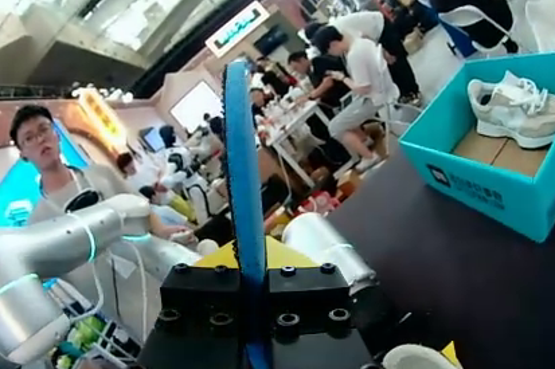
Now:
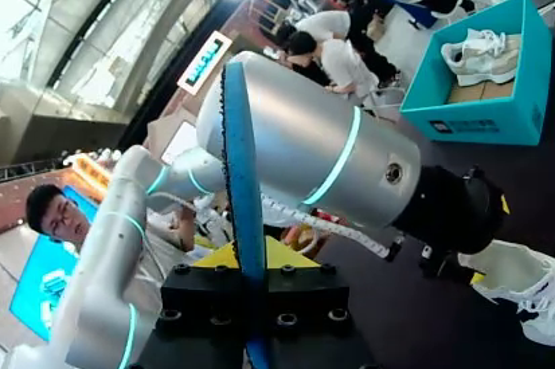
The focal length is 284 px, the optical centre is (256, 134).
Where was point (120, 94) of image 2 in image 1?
[148, 39]
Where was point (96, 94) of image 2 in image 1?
[124, 33]
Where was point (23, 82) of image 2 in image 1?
[55, 6]
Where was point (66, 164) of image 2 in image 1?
[74, 95]
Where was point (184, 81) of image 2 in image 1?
[213, 41]
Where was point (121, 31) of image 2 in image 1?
out of view
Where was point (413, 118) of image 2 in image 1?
[410, 154]
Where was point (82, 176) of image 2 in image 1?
[86, 110]
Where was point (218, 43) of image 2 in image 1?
[255, 13]
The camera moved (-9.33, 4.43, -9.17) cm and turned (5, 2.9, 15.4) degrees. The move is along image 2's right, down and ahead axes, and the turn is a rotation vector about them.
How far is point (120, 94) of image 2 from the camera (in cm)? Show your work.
Match in image 1: (148, 39)
Lens distortion: too large to triangulate
Depth by eye ~ 644.4 cm
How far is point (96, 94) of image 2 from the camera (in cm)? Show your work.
Match in image 1: (124, 33)
Lens distortion: too large to triangulate
Depth by eye ~ 594.8 cm
